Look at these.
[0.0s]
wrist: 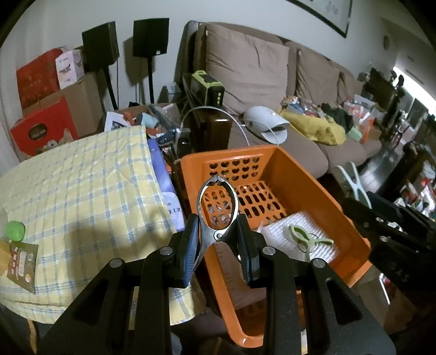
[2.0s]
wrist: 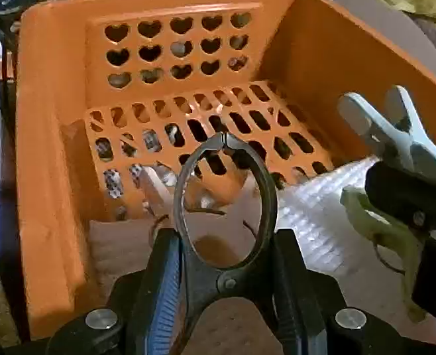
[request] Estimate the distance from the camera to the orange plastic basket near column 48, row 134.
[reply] In camera coordinates, the orange plastic basket near column 48, row 134 has a depth of 16 centimeters.
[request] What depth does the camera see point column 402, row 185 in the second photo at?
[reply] The camera is separated from point column 402, row 185 in the second photo by 13 centimeters.
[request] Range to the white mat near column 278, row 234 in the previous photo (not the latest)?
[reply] In camera coordinates, the white mat near column 278, row 234 in the previous photo (not the latest) has a depth of 26 centimeters.
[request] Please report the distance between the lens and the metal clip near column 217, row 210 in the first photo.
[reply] Measured from the camera, the metal clip near column 217, row 210 in the first photo is 32 centimeters away.
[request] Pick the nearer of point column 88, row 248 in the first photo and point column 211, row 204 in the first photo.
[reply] Of point column 211, row 204 in the first photo and point column 88, row 248 in the first photo, the one nearer the lens is point column 88, row 248 in the first photo.
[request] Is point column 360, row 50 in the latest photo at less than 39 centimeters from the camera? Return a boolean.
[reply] true
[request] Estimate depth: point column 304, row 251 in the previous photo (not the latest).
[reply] The z-distance from the camera to point column 304, row 251 in the previous photo (not the latest) is 22 centimeters.
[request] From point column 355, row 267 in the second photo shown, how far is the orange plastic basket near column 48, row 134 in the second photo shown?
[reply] The distance separating point column 355, row 267 in the second photo shown and the orange plastic basket near column 48, row 134 in the second photo shown is roughly 15 centimeters.
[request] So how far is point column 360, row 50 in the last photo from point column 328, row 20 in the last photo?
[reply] Point column 360, row 50 in the last photo and point column 328, row 20 in the last photo are 4 centimeters apart.
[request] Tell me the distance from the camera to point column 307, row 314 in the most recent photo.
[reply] Point column 307, row 314 in the most recent photo is at a depth of 8 centimeters.
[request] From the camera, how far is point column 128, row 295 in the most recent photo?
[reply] Point column 128, row 295 in the most recent photo sits 9 centimeters from the camera.
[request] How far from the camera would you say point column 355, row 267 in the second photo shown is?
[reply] Looking through the camera, point column 355, row 267 in the second photo shown is about 19 centimeters away.
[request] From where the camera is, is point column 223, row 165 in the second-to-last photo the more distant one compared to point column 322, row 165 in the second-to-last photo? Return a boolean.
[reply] false
